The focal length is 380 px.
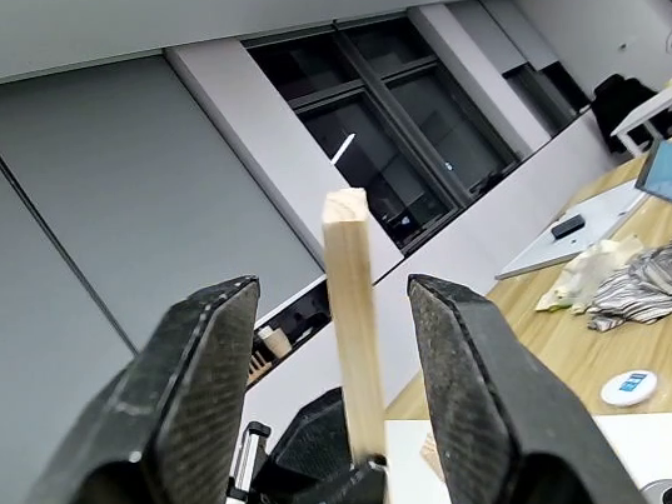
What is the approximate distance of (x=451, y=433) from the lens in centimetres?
6.9

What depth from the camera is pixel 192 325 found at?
0.067m

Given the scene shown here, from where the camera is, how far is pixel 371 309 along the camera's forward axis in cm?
11.2

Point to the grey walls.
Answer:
(31,274)

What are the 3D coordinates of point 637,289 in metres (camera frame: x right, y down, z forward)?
(0.550, 0.070, 0.703)

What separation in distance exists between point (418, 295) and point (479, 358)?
0.033 meters

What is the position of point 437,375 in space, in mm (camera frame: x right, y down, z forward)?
(21, 26, 78)

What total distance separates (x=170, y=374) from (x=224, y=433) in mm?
23

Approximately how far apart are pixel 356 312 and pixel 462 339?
0.047m

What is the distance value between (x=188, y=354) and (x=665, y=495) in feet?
1.640

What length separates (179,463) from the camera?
57mm

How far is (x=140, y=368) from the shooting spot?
0.059m

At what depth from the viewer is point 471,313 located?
7.1 cm

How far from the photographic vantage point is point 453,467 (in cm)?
6.9

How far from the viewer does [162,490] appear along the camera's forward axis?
53 mm
